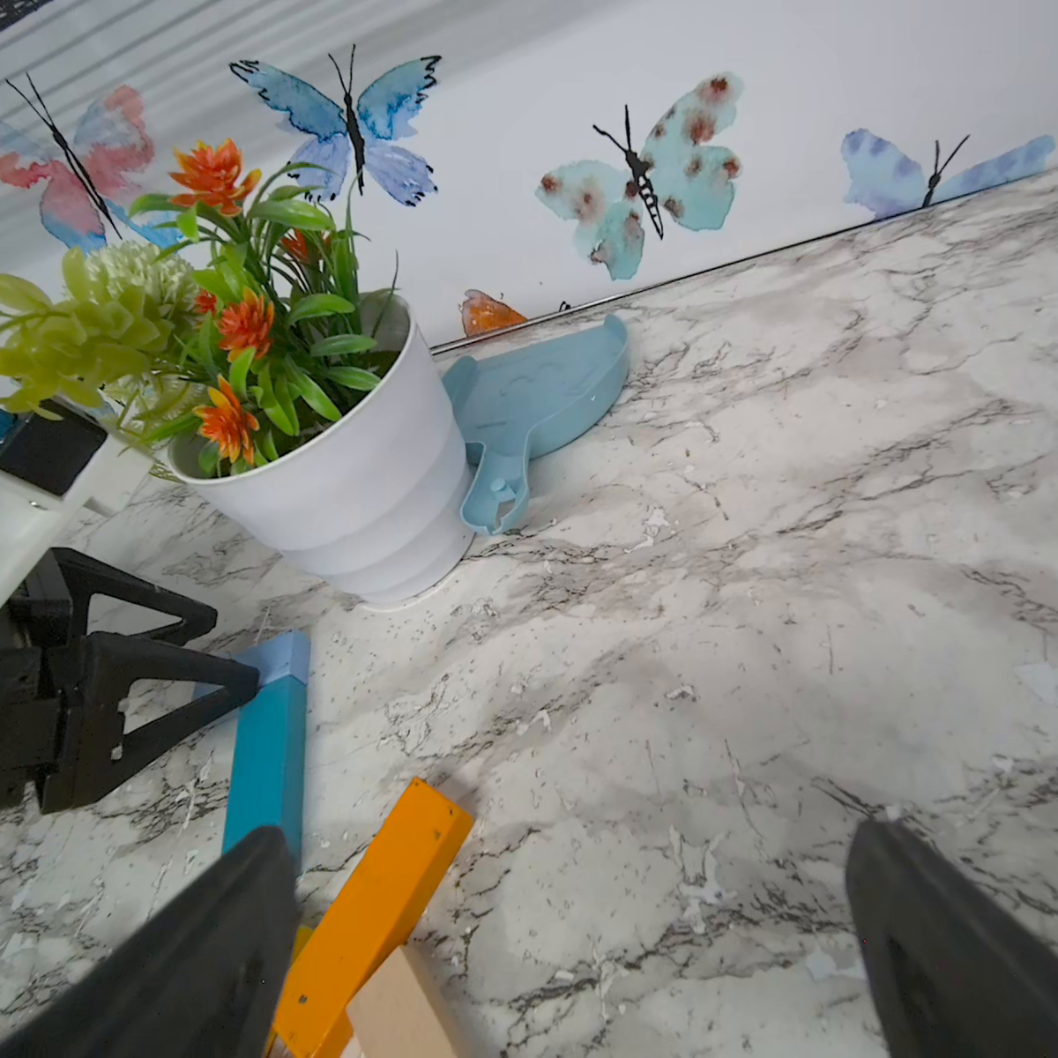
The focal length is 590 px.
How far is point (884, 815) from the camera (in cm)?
20.0
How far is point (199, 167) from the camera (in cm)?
20.5
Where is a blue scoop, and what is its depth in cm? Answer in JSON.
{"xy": [529, 398], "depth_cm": 40.9}
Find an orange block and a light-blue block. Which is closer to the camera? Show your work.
Orange block: pixel (370, 920), depth ~ 22.1 cm
Light-blue block: pixel (264, 799), depth ~ 26.6 cm
Compare the depths: 22.1 < 26.6
Answer: orange block
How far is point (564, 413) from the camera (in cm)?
35.2
